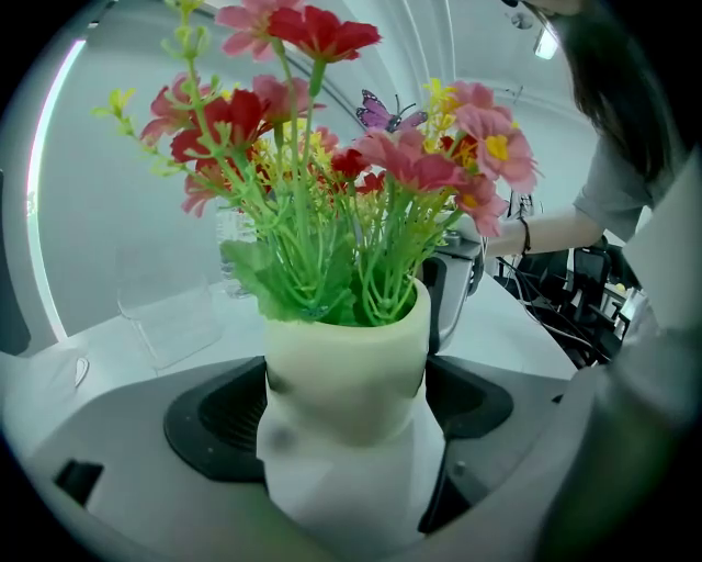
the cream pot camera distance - 5.7 centimeters
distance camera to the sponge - Not in this picture
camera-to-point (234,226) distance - 20.8 centimeters
